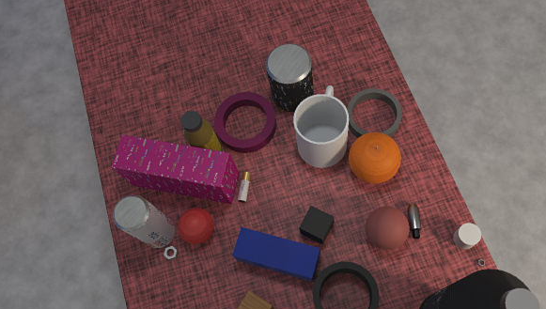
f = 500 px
Q: Is the spot at (103, 27) or the can located at (289, 75) the nearer one?
A: The can located at (289, 75).
Q: Give me the depth of the ball located at (386, 227). Say it as you would aloud.
A: Seven hundred twenty-nine millimetres.
Q: Not the pixel distance, the real one: how far is the spot at (254, 254) from the spot at (196, 172)? Say it as you would aloud.
A: One hundred fifty-one millimetres.
